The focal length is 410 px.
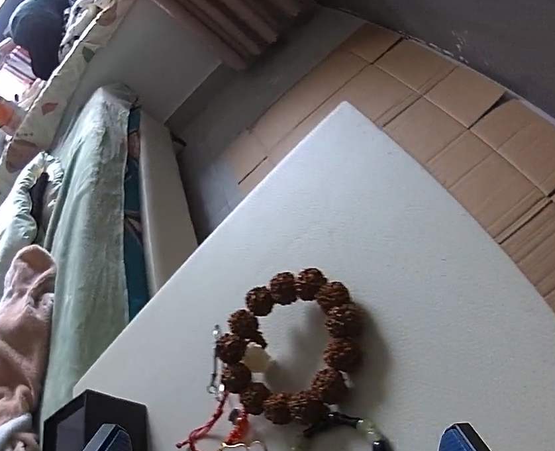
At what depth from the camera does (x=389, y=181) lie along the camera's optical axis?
247 mm

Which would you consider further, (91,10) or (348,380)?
(91,10)

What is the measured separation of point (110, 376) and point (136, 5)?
5.007 feet

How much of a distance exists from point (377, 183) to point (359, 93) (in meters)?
0.920

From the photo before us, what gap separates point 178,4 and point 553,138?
1279 millimetres

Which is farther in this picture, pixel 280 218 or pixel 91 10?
pixel 91 10

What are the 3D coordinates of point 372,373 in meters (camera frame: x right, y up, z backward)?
(0.049, -0.073, -0.193)

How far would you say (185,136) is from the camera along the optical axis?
1.760m

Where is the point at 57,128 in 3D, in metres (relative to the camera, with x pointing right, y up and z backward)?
(-0.948, 0.470, -1.579)

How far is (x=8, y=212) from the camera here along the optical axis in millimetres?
893

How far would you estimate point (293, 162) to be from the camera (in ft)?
1.066

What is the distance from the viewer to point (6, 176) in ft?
5.285

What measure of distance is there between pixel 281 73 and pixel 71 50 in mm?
884

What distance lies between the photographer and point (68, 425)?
0.321 m

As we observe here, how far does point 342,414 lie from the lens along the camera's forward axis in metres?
0.190

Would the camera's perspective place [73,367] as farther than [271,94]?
No

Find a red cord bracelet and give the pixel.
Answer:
(211, 438)

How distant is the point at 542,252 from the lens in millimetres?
557

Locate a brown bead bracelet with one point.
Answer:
(297, 345)
